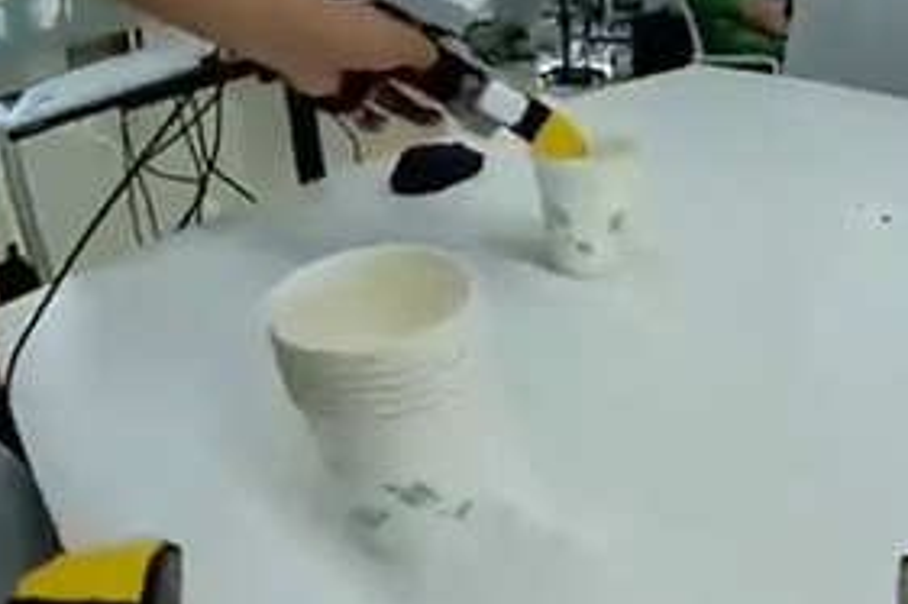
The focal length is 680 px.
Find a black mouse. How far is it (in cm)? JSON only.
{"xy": [424, 169], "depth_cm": 64.6}
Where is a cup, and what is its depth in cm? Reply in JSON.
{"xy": [583, 192], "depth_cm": 43.9}
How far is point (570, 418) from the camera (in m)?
0.327
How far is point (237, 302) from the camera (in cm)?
45.2
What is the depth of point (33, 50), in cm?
458.7
